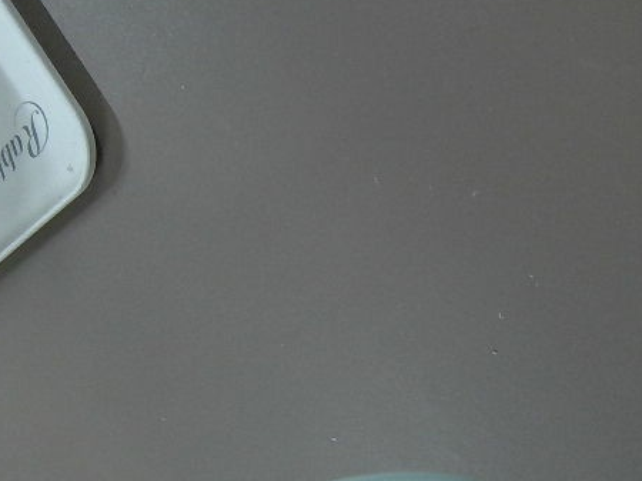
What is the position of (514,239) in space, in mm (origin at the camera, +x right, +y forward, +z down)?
(88, 300, -1)

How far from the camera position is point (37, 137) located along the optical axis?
0.383m

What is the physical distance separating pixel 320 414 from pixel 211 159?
15.1 centimetres

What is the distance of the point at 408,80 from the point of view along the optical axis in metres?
0.300

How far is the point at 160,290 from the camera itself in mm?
388

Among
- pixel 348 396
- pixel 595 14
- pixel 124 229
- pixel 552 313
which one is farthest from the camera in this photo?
pixel 124 229

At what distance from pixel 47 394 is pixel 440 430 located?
0.267 meters

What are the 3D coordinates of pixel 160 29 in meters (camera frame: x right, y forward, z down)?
(-0.081, 0.343, -0.107)

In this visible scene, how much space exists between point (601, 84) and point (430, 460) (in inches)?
8.08

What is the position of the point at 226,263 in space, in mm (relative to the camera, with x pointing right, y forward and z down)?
(-52, 365, 13)

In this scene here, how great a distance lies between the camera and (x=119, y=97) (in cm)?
36.4

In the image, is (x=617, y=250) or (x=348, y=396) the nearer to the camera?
(x=617, y=250)

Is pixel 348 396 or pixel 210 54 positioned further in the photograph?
pixel 348 396

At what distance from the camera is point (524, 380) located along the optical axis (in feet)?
1.036

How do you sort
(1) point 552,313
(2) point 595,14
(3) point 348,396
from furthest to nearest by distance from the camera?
(3) point 348,396 → (1) point 552,313 → (2) point 595,14

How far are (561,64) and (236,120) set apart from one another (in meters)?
0.158

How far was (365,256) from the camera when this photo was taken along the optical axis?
1.087ft

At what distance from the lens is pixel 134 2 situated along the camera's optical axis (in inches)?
13.58

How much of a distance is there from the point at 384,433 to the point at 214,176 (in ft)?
0.540

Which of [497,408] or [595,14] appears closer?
[595,14]

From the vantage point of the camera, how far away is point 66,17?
1.190ft

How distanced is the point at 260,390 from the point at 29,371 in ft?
0.574

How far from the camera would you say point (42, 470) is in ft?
1.551
